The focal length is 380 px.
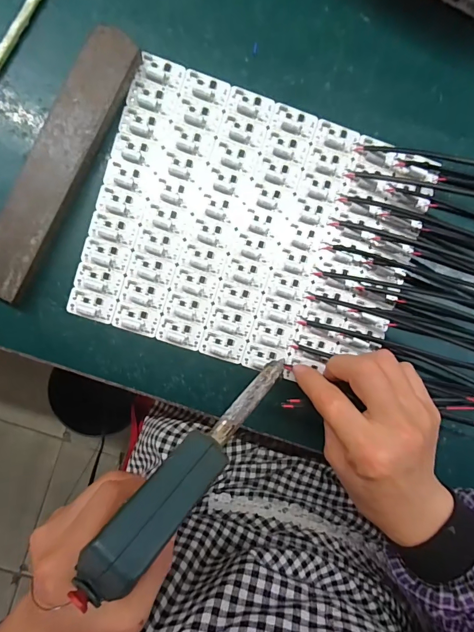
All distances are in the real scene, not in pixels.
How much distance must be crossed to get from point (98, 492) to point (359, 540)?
257 millimetres

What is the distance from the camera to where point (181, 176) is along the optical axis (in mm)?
291

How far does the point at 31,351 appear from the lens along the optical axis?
28.8 centimetres

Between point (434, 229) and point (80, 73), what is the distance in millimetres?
286

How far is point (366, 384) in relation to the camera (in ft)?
0.775

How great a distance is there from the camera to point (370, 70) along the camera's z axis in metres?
0.308

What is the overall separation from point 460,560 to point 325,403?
14.9 cm

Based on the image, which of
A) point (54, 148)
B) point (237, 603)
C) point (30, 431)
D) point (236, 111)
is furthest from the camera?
point (30, 431)

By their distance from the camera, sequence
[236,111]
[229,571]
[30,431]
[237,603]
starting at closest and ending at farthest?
[237,603], [229,571], [236,111], [30,431]

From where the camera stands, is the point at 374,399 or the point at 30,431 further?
the point at 30,431

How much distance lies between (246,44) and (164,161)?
4.14 inches

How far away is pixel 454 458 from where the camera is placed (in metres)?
0.317

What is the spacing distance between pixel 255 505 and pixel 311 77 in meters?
0.360

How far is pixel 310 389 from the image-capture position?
0.259m

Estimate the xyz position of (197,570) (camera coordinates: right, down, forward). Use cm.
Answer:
(-2.9, 18.8, 26.4)

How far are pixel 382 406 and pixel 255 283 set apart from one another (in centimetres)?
12.9

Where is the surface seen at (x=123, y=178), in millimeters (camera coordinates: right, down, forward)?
(-85, -101, 286)

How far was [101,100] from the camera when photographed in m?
0.273

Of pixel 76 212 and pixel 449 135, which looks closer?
pixel 76 212

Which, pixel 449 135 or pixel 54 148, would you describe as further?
pixel 449 135

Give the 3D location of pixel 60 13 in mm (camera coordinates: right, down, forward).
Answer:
(-128, -216, 286)

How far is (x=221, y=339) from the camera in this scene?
0.297 meters

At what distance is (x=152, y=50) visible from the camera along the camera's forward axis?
0.289 metres
